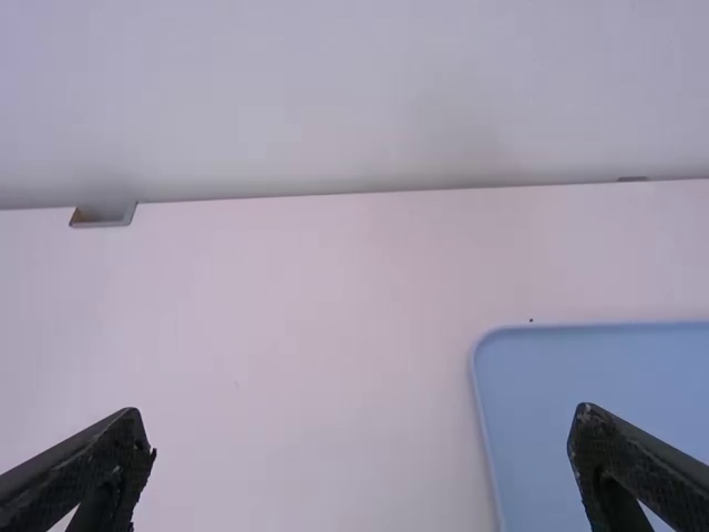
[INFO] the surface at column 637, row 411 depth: 32 centimetres
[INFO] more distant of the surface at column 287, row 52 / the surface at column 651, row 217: the surface at column 651, row 217
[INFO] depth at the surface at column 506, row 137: 43 centimetres
